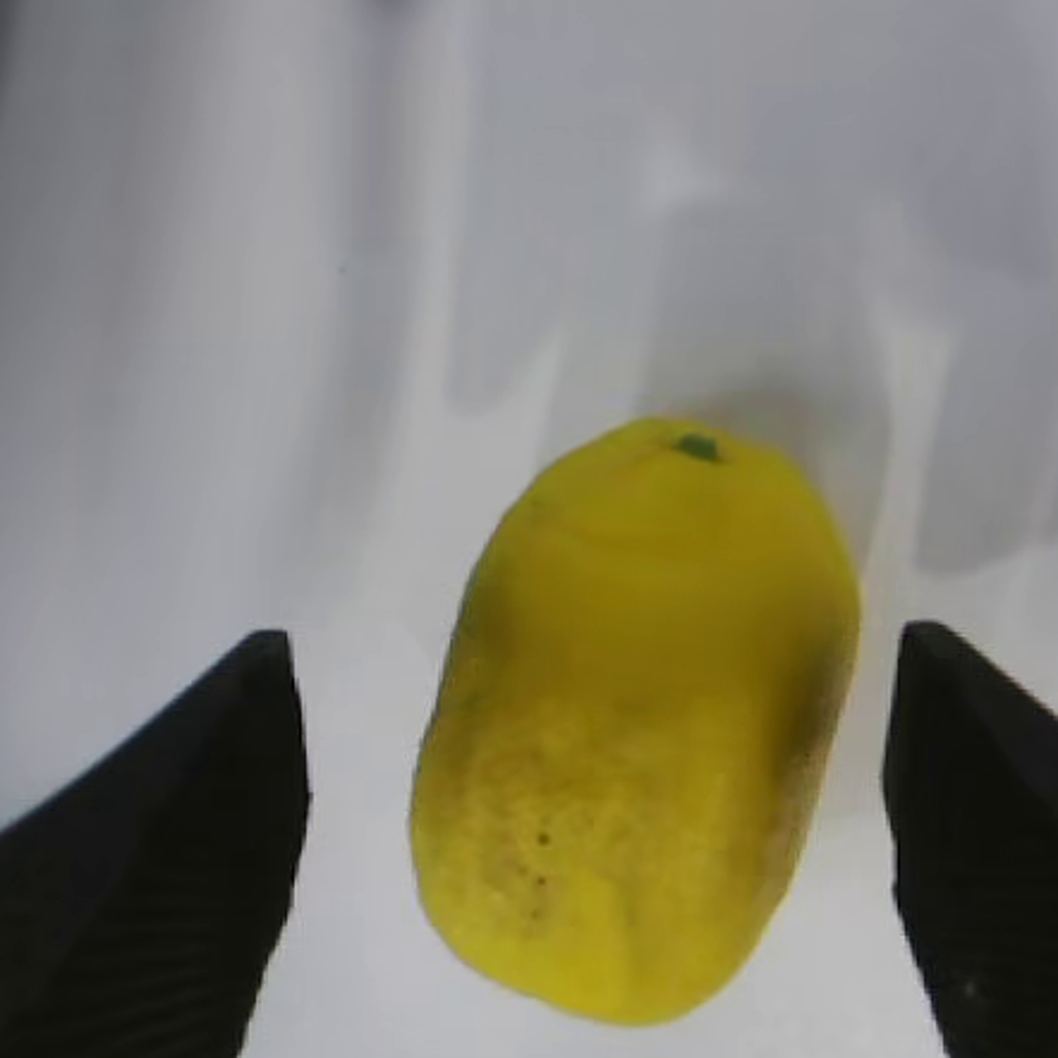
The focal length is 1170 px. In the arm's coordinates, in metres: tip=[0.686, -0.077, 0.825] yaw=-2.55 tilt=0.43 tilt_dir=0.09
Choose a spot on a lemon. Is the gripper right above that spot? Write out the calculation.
Lemon: at (637, 716)
Where the gripper would land: (587, 708)
Offset right in the picture ≈ 0.007 m
Offset up in the picture ≈ 0.003 m
Picture right, in the arm's axes = (cos(yaw), sin(yaw)) = (cos(-2.55), sin(-2.55)) = (-0.830, -0.558)
Picture up, in the arm's axes = (-sin(yaw), cos(yaw)) = (0.558, -0.830)
Move = offset right × picture right + offset up × picture up = 0.007 × (-0.830, -0.558) + 0.003 × (0.558, -0.830) = (-0.004, -0.006) m
Goal = tip + move = (0.686, -0.077) + (-0.004, -0.006) = (0.682, -0.083) m
Distance to move = √((-0.004)² + (-0.006)²) = 0.007 m
Lined up (within 0.02 m)? 0.007 < 0.02, so yes
